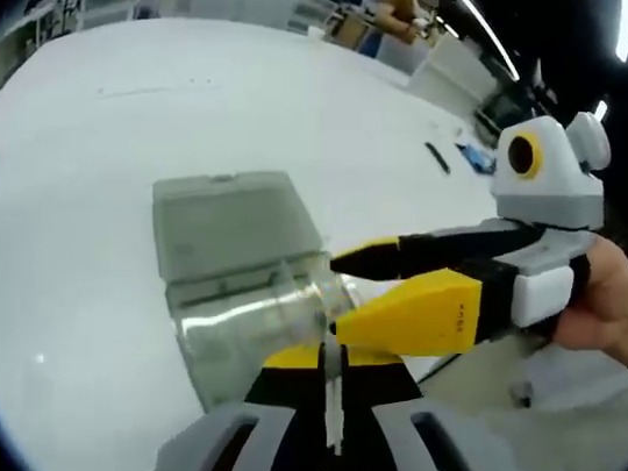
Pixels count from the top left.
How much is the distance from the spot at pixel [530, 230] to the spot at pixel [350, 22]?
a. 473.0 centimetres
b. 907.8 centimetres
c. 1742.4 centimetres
a. 473.0 centimetres
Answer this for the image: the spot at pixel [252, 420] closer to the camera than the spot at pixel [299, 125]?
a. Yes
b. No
a. Yes
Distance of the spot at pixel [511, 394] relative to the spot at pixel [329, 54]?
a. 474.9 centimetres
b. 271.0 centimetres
b. 271.0 centimetres
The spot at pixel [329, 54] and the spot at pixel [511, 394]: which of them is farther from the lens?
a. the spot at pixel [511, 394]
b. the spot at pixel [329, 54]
a. the spot at pixel [511, 394]
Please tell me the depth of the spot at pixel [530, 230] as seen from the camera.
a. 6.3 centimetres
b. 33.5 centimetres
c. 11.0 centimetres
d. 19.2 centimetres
c. 11.0 centimetres
